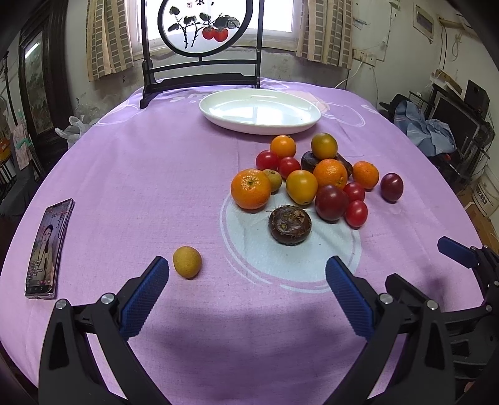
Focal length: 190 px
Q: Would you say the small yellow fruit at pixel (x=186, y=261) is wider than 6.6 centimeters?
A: No.
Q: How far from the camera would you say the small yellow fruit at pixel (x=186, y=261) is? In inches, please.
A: Approx. 5.7 inches.
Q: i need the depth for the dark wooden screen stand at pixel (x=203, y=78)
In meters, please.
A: Approx. 0.477 meters.
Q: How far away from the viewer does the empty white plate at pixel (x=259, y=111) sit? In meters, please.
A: Approx. 0.392 meters.
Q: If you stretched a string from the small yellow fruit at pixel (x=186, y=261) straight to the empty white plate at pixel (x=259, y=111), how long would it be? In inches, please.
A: Approx. 14.3 inches.
